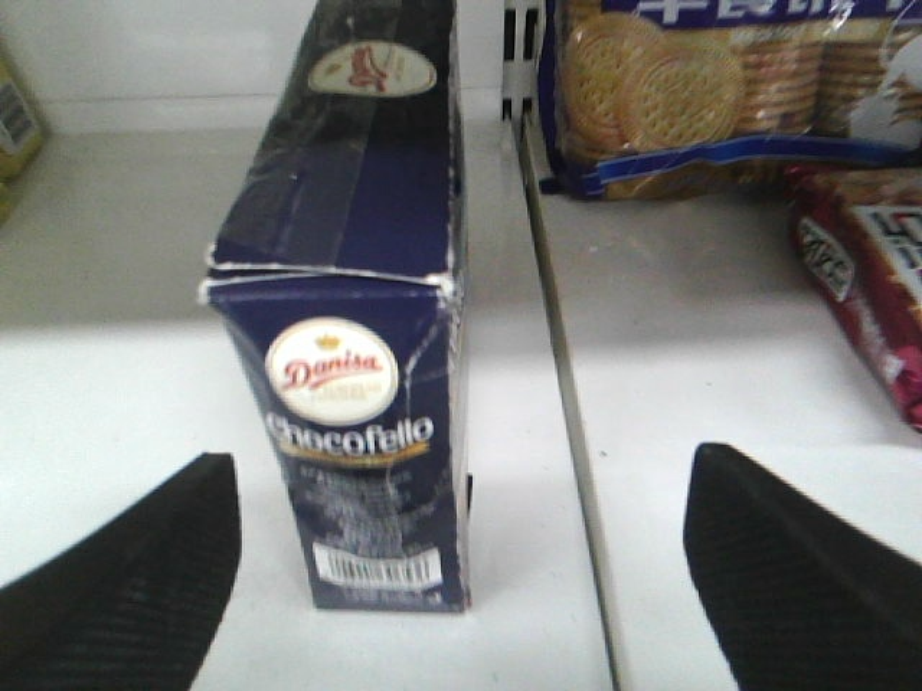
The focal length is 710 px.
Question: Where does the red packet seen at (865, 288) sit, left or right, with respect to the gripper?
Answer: right

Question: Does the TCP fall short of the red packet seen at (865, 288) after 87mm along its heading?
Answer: yes

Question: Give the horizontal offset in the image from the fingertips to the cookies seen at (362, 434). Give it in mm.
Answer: left 20mm

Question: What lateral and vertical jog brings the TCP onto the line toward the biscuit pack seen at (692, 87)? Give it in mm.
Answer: right 99mm and up 56mm

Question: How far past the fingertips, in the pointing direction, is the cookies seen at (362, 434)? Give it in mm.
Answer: 24mm

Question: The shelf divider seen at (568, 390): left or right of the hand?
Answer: right

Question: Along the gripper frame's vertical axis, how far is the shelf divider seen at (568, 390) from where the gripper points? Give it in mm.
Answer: down 46mm

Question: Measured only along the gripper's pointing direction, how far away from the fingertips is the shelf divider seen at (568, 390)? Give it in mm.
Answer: 134mm

